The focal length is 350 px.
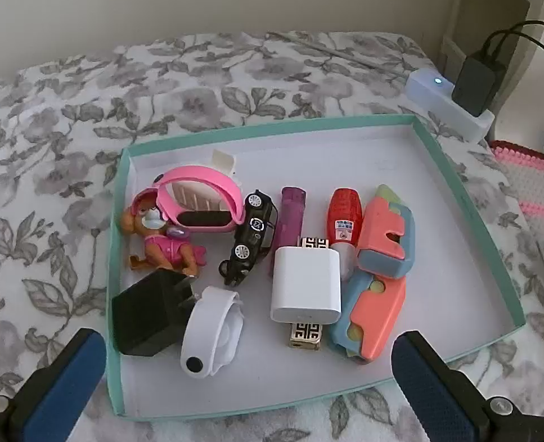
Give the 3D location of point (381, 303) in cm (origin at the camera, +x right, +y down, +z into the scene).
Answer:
(7.3, 5.4, 21.9)

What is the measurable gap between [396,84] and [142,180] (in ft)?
1.111

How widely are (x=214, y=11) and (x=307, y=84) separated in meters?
0.237

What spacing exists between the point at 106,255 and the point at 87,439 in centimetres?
15.0

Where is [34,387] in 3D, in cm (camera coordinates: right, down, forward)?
(-5.8, 4.1, 6.4)

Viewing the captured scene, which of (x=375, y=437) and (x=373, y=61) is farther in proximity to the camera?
(x=373, y=61)

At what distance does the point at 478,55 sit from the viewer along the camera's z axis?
298mm

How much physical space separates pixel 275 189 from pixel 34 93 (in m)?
0.425

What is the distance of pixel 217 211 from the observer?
0.824ft

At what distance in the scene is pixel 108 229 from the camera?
0.910ft

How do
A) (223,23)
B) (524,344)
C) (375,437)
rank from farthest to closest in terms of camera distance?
(223,23) → (524,344) → (375,437)

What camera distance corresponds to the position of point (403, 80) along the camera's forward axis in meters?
0.420

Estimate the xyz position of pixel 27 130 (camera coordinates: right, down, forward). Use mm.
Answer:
(-318, -123, 361)

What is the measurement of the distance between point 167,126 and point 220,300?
9.03 inches

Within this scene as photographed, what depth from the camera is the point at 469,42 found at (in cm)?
46.6

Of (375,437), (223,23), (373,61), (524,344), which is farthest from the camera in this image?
(223,23)

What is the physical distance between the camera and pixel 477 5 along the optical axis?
0.420 m

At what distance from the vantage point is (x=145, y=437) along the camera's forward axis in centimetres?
18.4

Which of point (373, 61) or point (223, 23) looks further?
point (223, 23)

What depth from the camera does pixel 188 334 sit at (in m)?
0.182

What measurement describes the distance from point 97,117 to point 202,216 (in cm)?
23.0

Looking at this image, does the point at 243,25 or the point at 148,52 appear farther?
the point at 243,25

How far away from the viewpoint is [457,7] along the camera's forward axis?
0.466m
